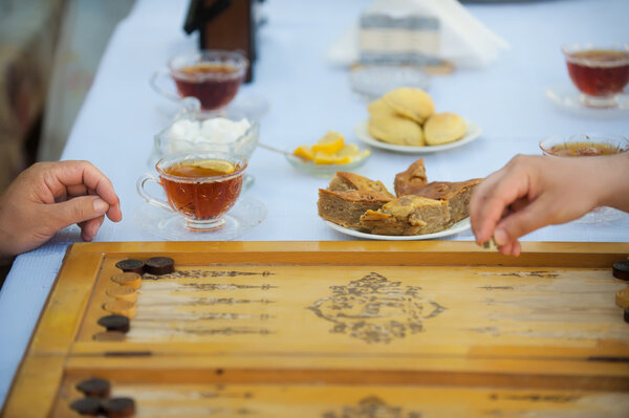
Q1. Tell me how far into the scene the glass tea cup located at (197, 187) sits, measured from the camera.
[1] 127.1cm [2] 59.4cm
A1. 1

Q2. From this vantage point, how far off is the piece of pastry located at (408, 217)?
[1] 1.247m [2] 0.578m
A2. 1

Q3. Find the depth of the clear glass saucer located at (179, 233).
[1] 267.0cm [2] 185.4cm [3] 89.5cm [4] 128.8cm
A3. 4

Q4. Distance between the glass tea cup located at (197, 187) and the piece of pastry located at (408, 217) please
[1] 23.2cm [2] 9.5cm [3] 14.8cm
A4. 1

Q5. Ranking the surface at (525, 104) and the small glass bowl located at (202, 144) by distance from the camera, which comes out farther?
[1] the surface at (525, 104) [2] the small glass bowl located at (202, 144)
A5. 1

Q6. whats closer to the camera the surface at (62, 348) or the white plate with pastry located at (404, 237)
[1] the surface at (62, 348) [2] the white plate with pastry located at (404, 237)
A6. 1

